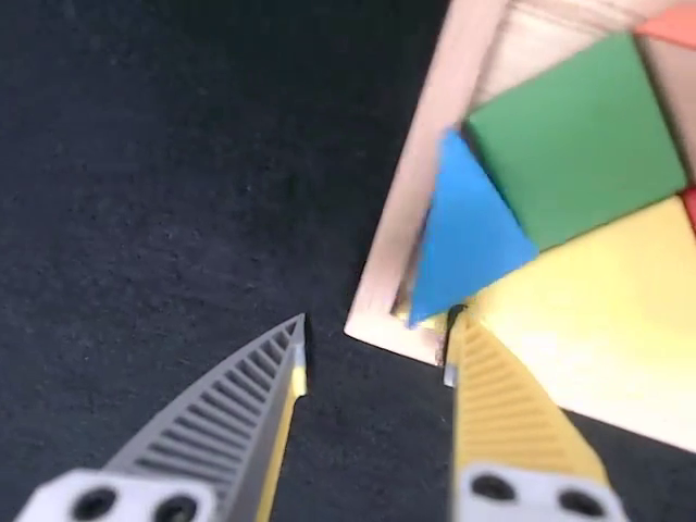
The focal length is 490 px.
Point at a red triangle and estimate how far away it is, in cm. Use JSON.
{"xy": [672, 26], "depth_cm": 9.7}
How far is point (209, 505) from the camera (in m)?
0.069
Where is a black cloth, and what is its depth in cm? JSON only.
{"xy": [199, 149], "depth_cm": 12.4}
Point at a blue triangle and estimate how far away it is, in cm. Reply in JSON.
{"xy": [474, 241], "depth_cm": 11.3}
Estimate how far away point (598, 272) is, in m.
0.115
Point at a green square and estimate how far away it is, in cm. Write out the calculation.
Position in the image: (573, 144)
Edge pixels: (544, 72), (612, 218)
Size in the image = √((612 - 544)² + (218 - 72)²) = 161 px
Real size ≈ 3.6 cm
Distance = focal length · real size / size in the image = 490 · 3.6 / 161 = 11.0 cm
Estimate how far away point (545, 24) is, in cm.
10.0
